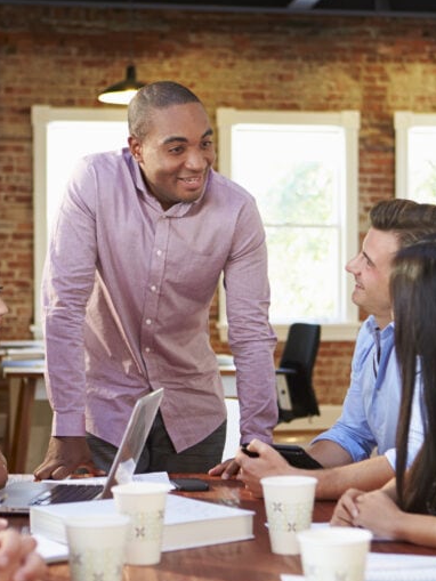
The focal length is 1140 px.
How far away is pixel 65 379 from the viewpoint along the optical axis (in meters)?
2.84

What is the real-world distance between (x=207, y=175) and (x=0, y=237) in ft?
21.5

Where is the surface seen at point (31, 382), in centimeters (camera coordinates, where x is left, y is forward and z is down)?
(103, 631, 51)

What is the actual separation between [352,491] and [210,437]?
1.26 m

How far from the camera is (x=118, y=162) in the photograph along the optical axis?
3.05 m

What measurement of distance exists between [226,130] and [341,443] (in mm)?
7009

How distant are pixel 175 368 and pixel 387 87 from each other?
23.5ft

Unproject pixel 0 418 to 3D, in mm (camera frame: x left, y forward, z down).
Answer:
(1748, 9178, 1028)

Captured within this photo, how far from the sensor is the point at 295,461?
7.89 ft

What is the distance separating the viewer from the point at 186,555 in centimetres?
169

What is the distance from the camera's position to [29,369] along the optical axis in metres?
6.21

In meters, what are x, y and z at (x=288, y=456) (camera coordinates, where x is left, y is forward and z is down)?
(-0.15, 2.40, 0.35)

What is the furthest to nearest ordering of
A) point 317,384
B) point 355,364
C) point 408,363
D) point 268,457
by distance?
point 317,384
point 355,364
point 268,457
point 408,363

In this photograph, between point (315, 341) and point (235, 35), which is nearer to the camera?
point (315, 341)

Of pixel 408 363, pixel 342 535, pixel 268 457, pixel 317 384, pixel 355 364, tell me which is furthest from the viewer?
pixel 317 384

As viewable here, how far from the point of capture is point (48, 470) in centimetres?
254

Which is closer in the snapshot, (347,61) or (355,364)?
(355,364)

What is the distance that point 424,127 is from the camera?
9792 millimetres

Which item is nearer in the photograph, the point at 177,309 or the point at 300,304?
the point at 177,309

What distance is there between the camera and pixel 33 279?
9.30 meters

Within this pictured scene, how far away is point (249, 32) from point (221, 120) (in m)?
0.82

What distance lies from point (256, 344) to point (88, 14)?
22.8ft

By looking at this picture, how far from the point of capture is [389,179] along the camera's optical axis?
9756 millimetres
